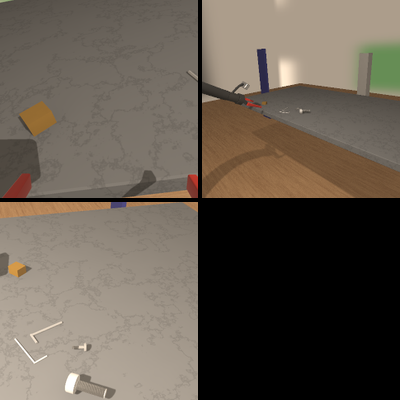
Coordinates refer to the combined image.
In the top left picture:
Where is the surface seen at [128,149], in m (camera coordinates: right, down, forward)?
(0.031, 0.052, 0.207)

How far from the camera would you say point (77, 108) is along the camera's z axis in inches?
10.61

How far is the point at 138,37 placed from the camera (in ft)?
1.287

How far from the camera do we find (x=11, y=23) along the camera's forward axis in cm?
60.5

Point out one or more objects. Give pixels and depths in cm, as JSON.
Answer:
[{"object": "block", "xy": [38, 118], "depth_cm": 24.0}]

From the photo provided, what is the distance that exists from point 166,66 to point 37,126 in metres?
0.202

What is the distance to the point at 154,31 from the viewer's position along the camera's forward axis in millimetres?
398

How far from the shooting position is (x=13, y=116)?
283mm

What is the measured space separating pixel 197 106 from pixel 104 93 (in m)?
0.119

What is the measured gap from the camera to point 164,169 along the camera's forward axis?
7.24 inches

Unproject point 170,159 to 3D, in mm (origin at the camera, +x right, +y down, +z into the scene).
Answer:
(68, 58, 190)

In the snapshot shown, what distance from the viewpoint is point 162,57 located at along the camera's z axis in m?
0.324

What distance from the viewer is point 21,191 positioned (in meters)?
0.125
